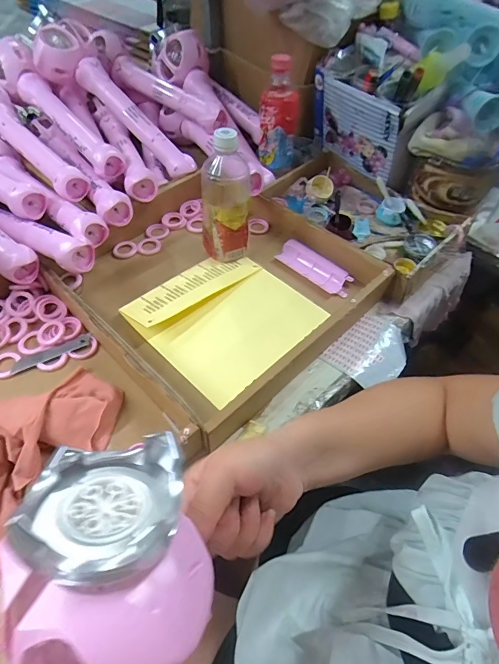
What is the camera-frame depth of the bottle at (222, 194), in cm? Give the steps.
Edge pixels: (225, 126), (225, 262)
Physical size across the view ≈ 19.2 cm
Size in pixels = 262 - 126 = 136 px
Focal length ≈ 400 px
Depth = focal length × physical size / size in pixels = 400 × 19.2 / 136 = 56.5 cm
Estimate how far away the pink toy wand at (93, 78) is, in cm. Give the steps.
Edge pixels: (35, 37), (196, 165)
Physical size across the view ≈ 34.9 cm
Size in pixels = √((196 - 35)² + (165 - 37)²) = 206 px
Depth = focal length × physical size / size in pixels = 400 × 34.9 / 206 = 67.8 cm
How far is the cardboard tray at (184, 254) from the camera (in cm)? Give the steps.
Edge pixels: (181, 441), (393, 270)
Physical size across the view ≈ 39.0 cm
Size in pixels = √((393 - 181)² + (441 - 270)²) = 272 px
Depth = focal length × physical size / size in pixels = 400 × 39.0 / 272 = 57.4 cm
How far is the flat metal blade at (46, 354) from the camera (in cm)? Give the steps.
Edge pixels: (10, 369), (91, 339)
Physical size across the view ≈ 11.0 cm
Size in pixels = √((91 - 10)² + (369 - 339)²) = 86 px
Depth = focal length × physical size / size in pixels = 400 × 11.0 / 86 = 51.2 cm
